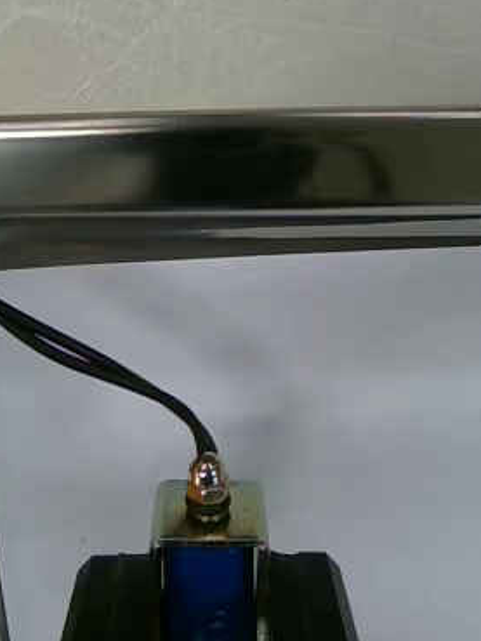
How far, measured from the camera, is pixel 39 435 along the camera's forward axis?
0.123 metres

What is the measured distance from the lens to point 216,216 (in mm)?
85

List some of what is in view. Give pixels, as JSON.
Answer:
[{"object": "black lead", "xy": [21, 329]}]

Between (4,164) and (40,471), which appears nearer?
(4,164)

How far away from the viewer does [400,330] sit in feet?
0.401

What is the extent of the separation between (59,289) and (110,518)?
46 millimetres

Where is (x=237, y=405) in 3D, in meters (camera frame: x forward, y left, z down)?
(0.125, 0.001, 0.015)

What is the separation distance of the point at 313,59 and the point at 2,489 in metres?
0.093

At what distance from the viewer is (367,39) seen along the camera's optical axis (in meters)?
0.105

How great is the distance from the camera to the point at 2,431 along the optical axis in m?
0.122

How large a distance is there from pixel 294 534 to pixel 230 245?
59mm

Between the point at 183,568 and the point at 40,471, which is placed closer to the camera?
the point at 183,568

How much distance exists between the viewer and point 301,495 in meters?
0.133

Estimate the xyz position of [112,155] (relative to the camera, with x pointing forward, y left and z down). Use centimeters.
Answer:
(7.9, 1.5, -2.0)

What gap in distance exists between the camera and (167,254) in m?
0.113

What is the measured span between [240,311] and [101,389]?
0.028 metres

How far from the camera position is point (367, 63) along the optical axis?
106 millimetres

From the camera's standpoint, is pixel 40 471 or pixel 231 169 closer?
pixel 231 169
